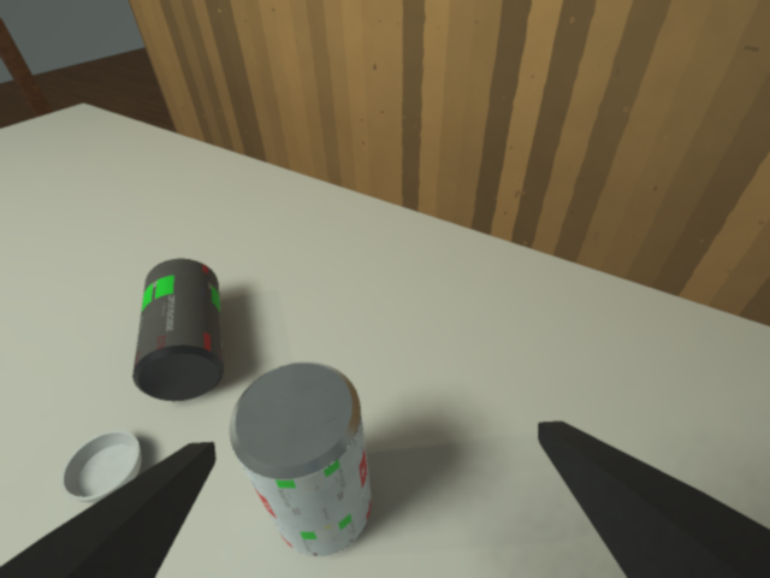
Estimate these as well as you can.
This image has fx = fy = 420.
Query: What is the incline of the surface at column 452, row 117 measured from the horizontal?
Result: 90°
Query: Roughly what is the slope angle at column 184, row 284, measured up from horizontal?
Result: 22°
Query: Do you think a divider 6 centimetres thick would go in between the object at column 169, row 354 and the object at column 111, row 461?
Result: no
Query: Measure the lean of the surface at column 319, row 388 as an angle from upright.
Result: 90°
